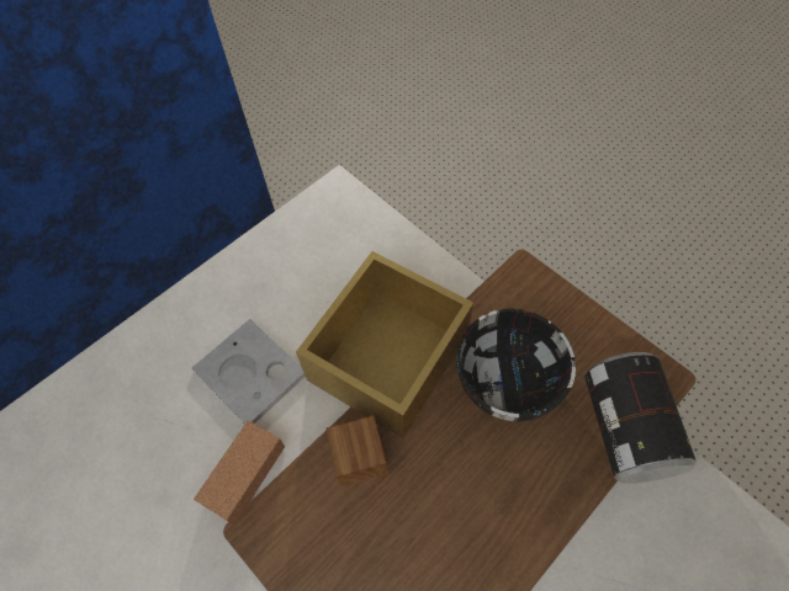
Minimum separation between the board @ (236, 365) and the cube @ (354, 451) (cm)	7.2 cm
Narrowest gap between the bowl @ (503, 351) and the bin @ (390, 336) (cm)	0.5 cm
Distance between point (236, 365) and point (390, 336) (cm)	17.2 cm
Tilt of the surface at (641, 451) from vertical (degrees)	58 deg
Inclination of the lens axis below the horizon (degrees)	61 deg
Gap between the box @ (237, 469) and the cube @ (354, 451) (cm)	4.7 cm
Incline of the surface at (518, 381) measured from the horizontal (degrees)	0 deg
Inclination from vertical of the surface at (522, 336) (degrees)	32 deg
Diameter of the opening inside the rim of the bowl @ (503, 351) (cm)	11.0 cm
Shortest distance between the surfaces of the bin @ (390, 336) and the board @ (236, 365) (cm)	0.4 cm
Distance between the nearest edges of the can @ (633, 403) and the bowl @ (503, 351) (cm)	1.6 cm
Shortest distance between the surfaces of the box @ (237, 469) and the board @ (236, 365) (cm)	0.5 cm
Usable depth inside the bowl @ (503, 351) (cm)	5.2 cm
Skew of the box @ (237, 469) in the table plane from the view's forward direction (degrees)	31 deg
